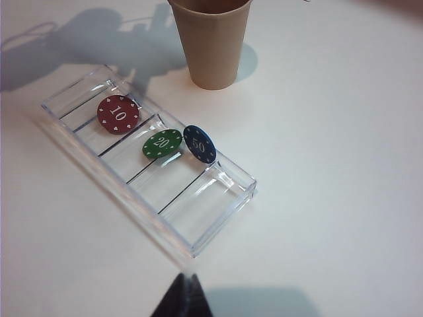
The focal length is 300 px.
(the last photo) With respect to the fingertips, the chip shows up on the left side of the frame.
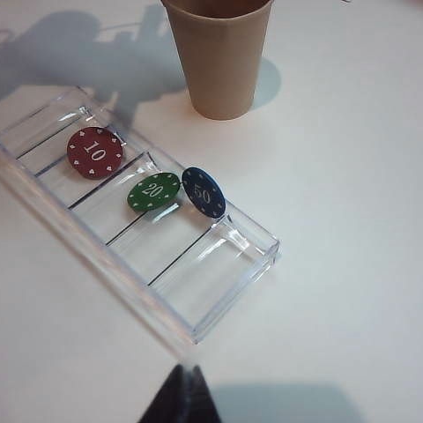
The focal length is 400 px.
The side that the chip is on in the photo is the left.
